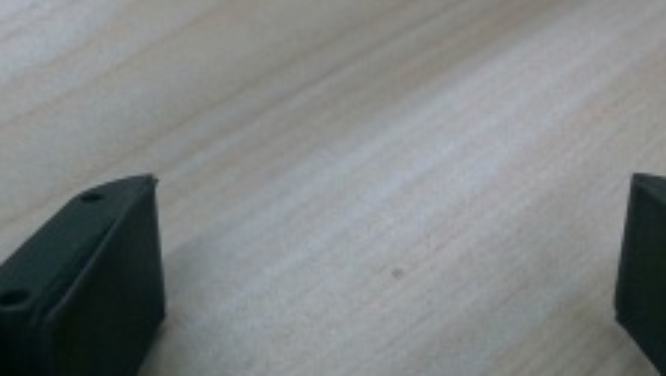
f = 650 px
Estimate the real-world distance between the point at column 389, row 240 and the point at column 580, row 177. [cm]

Somewhere around 4cm.

What depth would a depth sensor at the camera report for the point at column 270, row 174 in cm?

The camera is 12cm from the point at column 270, row 174.

I need to know: is the point at column 571, row 7 over 20cm from the camera? Reply YES or NO.

NO

